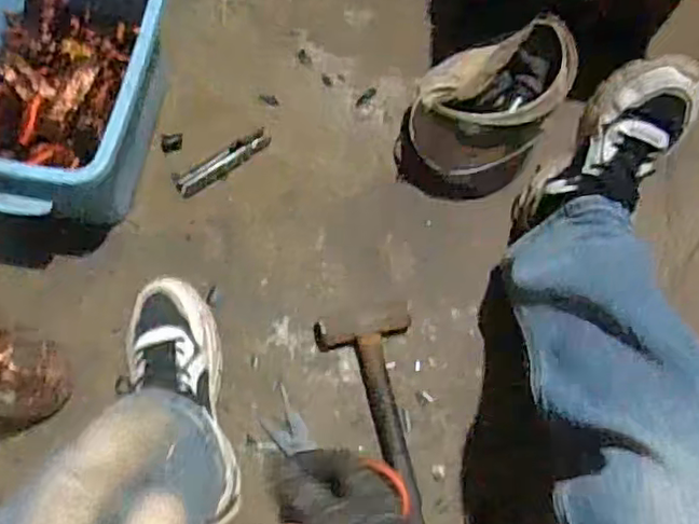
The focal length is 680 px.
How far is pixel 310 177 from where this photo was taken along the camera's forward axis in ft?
2.75

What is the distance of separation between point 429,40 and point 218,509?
0.63 m

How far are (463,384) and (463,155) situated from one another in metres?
0.27

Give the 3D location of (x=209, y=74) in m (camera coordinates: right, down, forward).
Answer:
(-0.172, -0.228, 0.866)

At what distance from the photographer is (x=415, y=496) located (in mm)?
704

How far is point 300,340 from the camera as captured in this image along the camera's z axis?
2.551ft

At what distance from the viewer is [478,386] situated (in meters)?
0.77

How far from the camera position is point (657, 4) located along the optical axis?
31.64 inches

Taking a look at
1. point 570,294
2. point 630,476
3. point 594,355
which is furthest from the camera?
point 570,294

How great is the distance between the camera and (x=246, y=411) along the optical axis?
749 millimetres

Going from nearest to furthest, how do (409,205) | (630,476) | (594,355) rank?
1. (630,476)
2. (594,355)
3. (409,205)

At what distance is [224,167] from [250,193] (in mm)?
44

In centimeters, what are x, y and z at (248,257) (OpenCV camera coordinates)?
(-11.8, -0.4, 80.3)

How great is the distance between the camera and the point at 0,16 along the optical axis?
0.74 m

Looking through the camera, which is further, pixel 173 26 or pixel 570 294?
pixel 173 26

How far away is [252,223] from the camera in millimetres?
817

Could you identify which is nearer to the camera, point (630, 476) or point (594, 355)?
point (630, 476)

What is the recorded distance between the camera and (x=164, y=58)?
2.824 ft

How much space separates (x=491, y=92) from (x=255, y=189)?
0.30 meters

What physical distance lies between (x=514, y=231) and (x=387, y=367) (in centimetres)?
22.7

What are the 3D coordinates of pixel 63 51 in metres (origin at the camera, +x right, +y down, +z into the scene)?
(-0.307, -0.224, 0.761)

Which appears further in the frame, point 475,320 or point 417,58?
point 417,58

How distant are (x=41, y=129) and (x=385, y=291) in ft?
1.32
